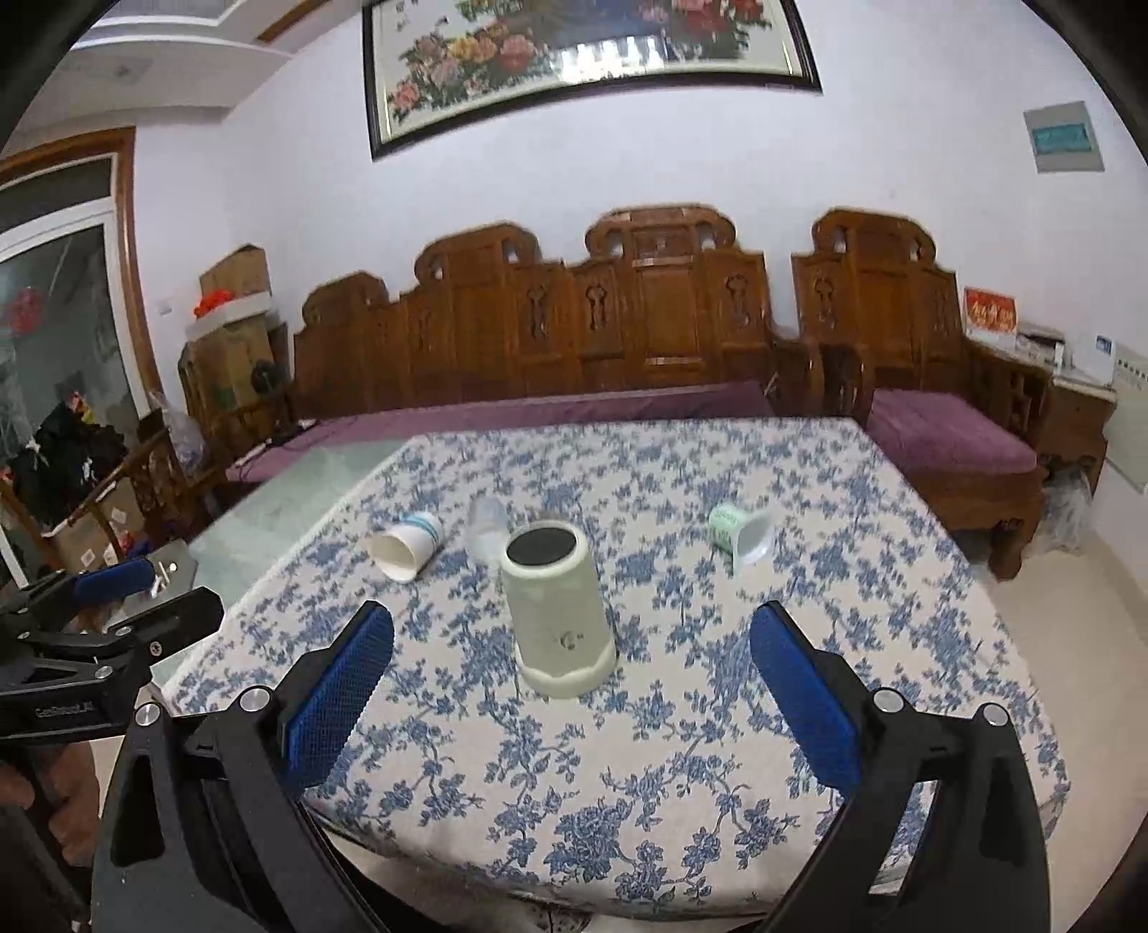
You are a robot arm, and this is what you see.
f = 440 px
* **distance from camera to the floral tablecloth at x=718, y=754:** 11 inches
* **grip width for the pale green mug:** 3 inches
